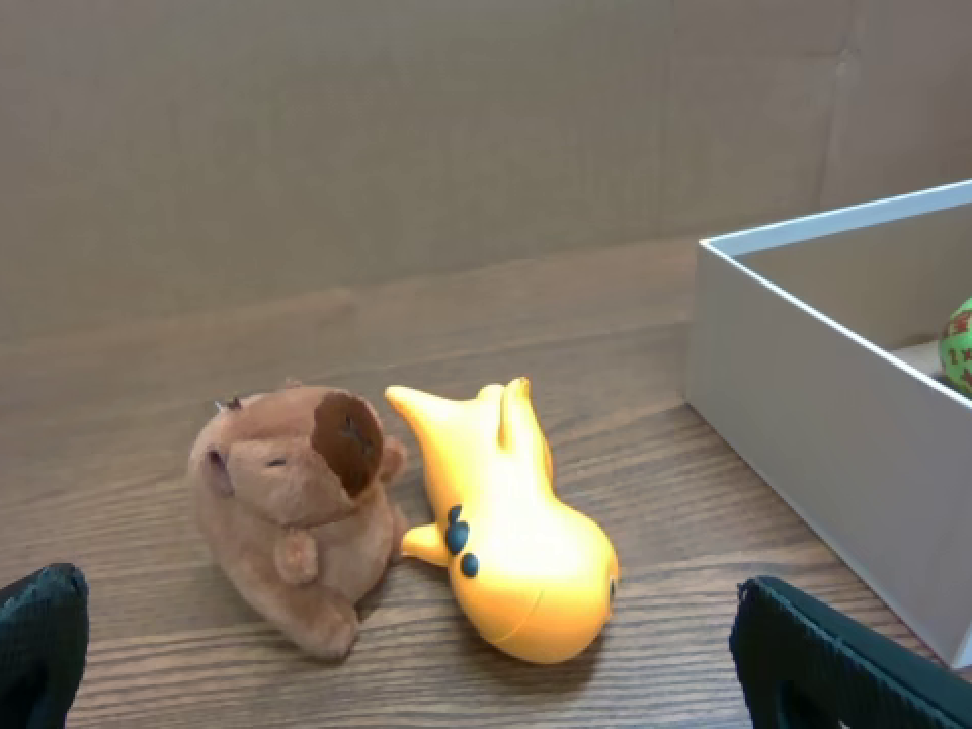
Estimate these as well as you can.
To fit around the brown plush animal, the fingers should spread 4 inches.
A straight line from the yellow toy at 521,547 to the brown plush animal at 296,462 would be 3 inches long.
